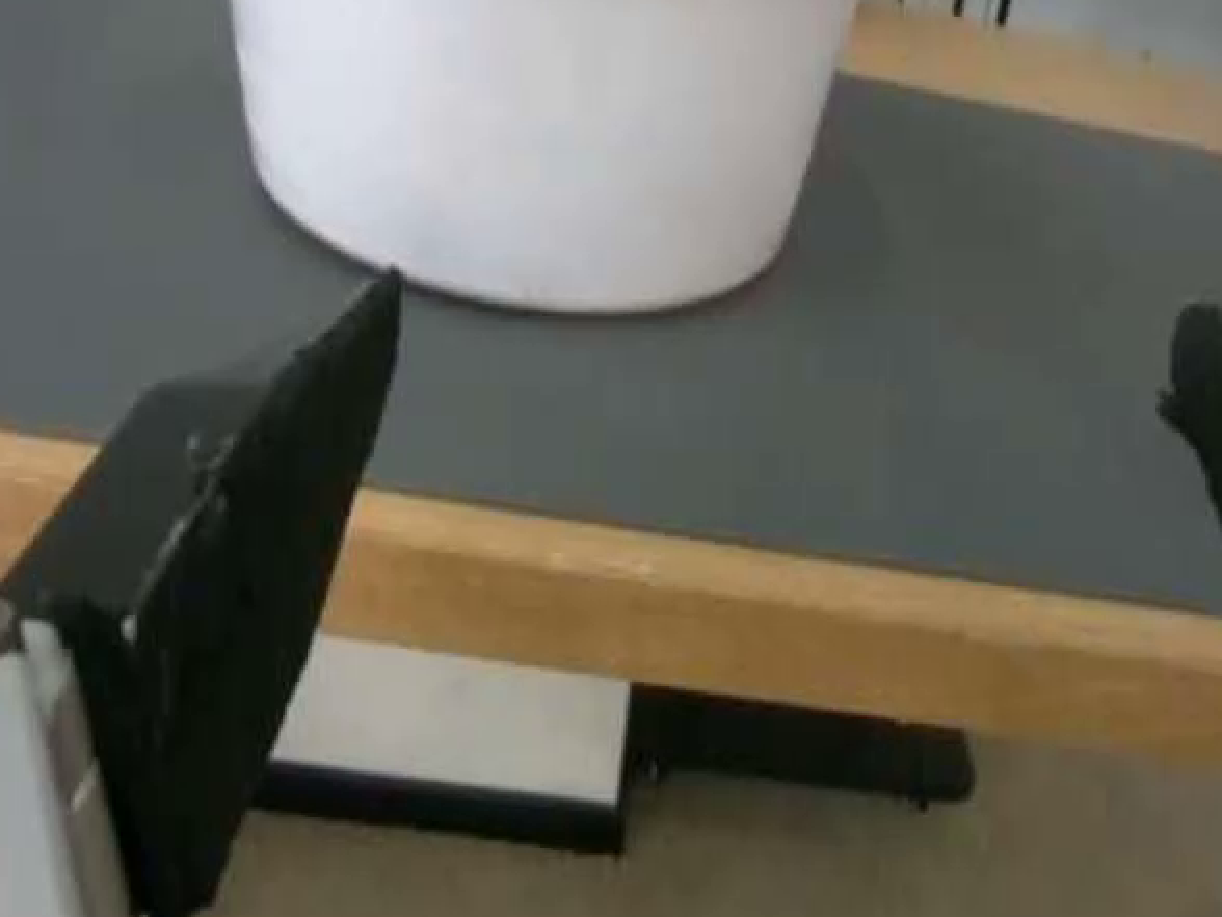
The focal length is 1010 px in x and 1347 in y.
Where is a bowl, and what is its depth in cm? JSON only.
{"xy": [530, 73], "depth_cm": 27.5}
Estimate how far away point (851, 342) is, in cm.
34.8
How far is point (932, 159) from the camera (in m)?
0.52
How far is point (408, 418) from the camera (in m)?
0.27
